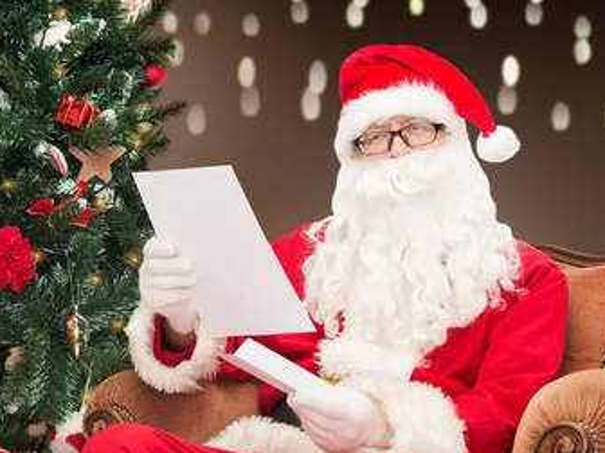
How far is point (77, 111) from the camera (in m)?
3.141
